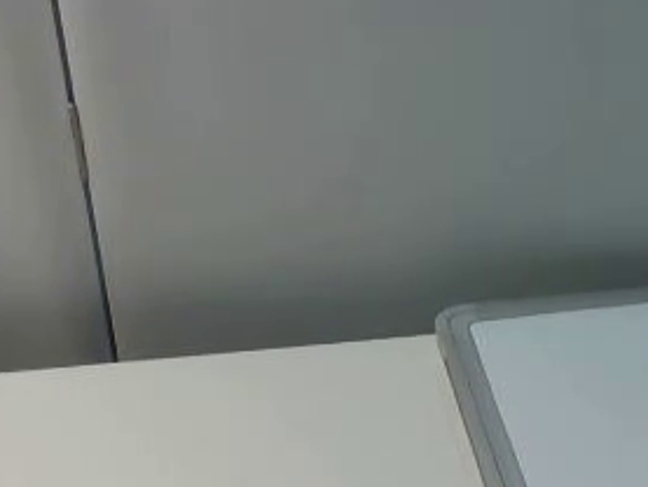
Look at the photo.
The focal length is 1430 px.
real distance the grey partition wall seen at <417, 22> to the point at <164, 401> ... 24 cm.
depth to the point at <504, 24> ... 78 cm.
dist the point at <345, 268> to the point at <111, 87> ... 17 cm.
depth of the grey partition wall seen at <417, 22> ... 78 cm.
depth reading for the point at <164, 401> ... 77 cm.
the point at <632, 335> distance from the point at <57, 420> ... 31 cm.
